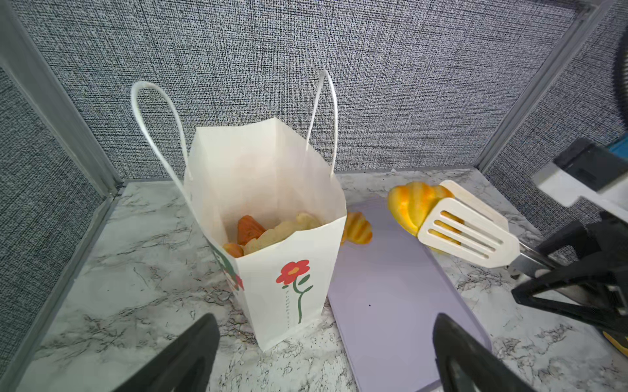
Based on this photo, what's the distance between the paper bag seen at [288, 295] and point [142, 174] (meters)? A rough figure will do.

Best guess: 0.57 metres.

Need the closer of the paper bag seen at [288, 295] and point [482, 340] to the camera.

The closer one is the paper bag seen at [288, 295].

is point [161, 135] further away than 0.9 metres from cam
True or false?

False.

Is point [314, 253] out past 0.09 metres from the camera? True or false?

True.

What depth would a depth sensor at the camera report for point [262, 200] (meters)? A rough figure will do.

Depth: 0.42 metres.

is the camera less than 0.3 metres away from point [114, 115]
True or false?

False.

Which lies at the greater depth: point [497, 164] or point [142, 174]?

That would be point [497, 164].

